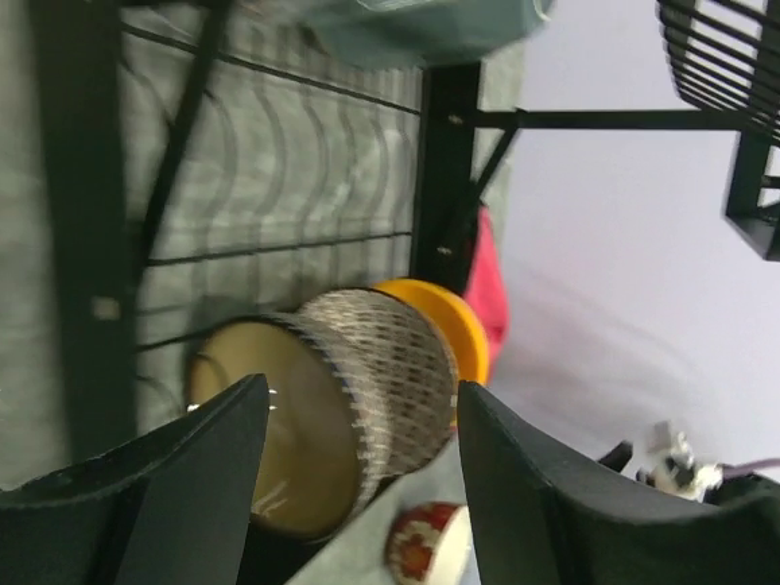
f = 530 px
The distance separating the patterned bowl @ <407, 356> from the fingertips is 0.139 m.
